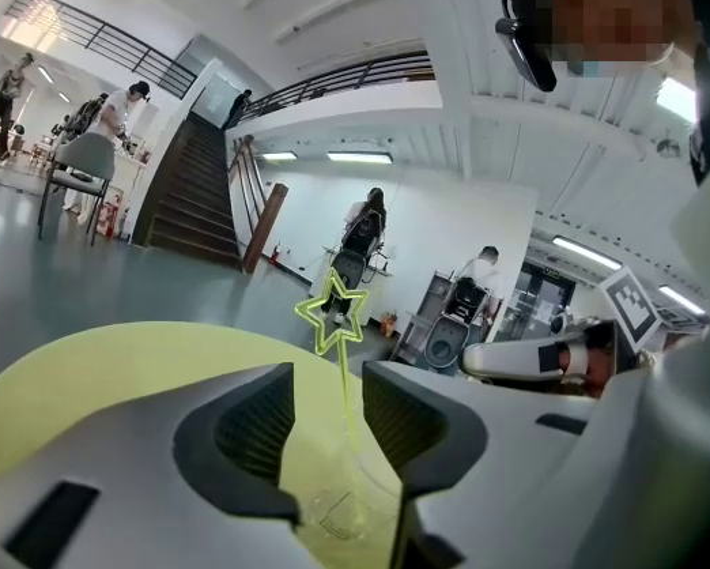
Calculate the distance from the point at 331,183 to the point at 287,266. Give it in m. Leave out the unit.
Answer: 1.798
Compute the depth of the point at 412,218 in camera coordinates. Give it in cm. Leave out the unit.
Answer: 279.2
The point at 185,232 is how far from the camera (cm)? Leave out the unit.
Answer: 193.3
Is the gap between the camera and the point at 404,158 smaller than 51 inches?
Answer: no
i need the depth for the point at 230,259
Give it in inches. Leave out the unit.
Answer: 92.5
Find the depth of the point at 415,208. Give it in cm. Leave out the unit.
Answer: 278.9
